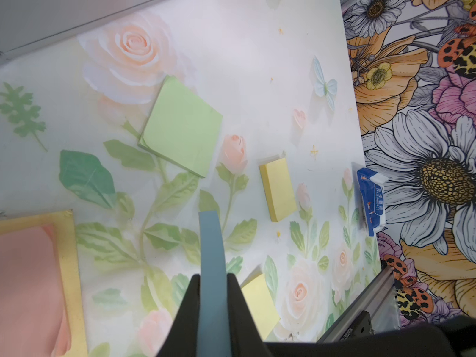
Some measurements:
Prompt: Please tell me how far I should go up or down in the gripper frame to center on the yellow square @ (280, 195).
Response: 7.0 centimetres down.

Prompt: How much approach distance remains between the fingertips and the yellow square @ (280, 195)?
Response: ~18.2 centimetres.

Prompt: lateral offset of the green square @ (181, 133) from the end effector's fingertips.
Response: 3.7 centimetres left.

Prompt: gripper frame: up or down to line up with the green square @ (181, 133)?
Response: Up.

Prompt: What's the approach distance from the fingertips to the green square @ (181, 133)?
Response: ~14.7 centimetres.

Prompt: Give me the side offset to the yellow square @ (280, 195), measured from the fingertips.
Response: 9.3 centimetres right.

